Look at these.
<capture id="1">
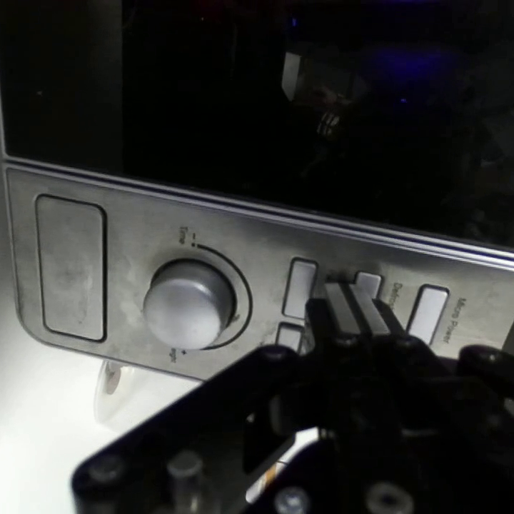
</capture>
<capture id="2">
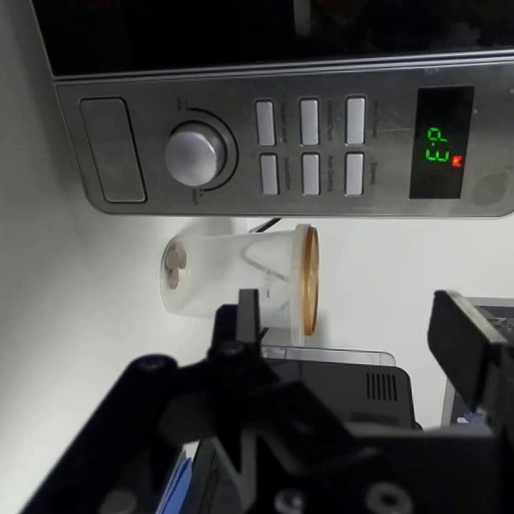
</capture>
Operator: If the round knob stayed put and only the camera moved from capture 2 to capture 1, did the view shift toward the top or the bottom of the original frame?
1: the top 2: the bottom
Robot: 1
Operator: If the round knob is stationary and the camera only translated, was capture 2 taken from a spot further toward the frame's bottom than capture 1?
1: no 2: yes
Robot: 2
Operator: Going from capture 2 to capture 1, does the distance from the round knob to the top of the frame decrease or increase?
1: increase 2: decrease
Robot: 1
